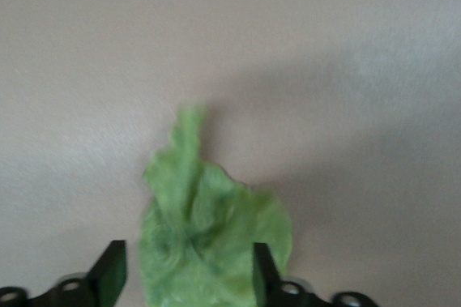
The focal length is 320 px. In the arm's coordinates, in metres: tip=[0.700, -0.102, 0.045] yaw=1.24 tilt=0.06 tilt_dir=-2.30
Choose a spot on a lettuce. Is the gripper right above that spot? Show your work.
Lettuce: at (203, 219)
Spot straight below the gripper: (196, 239)
Gap right in the picture: about 0.005 m
Gap up in the picture: about 0.012 m
Picture right, in the arm's axes = (cos(yaw), sin(yaw)) = (cos(1.24), sin(1.24)) = (0.325, 0.946)
Picture up, in the arm's axes = (-sin(yaw), cos(yaw)) = (-0.946, 0.325)
Move = gap right * picture right + gap up * picture up = 0.005 * (0.325, 0.946) + 0.012 * (-0.946, 0.325) = (-0.010, 0.009) m
Goal = tip + move = (0.700, -0.102) + (-0.010, 0.009) = (0.690, -0.093) m
Distance to move = sqrt((-0.010)^2 + 0.009^2) = 0.013 m
Lined up (within 0.02 m)? 0.013 < 0.02, so yes
